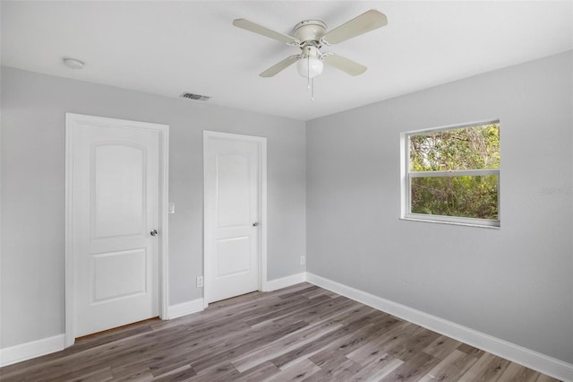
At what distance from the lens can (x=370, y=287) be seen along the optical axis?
3531 mm

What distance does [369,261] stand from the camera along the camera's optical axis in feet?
11.6

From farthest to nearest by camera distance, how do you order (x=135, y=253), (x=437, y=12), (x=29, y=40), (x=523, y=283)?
(x=135, y=253) → (x=523, y=283) → (x=29, y=40) → (x=437, y=12)

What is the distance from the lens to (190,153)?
334cm

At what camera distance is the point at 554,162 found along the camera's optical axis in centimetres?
219

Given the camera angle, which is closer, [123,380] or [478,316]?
[123,380]

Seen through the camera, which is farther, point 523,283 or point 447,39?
point 523,283

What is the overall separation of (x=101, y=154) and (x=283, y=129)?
7.46 ft

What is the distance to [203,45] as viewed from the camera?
6.75 feet

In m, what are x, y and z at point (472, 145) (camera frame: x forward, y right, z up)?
(2.76, 1.77, 0.43)

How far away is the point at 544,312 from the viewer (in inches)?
88.4

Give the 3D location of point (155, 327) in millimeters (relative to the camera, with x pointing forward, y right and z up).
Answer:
(2979, -1348, -1403)

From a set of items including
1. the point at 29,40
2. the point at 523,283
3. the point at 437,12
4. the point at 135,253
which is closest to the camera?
the point at 437,12

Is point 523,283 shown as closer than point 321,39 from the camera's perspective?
No

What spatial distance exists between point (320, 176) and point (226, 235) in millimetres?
1543

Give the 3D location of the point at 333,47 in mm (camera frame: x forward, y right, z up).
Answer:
(2129, 345, 1055)

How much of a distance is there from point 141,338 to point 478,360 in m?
3.00

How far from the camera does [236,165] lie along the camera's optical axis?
379 cm

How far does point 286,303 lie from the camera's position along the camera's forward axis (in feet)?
11.8

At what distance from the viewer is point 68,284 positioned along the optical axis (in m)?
2.61

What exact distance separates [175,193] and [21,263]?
1388mm

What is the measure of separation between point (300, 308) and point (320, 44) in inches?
111

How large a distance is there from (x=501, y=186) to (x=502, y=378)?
1.50 m
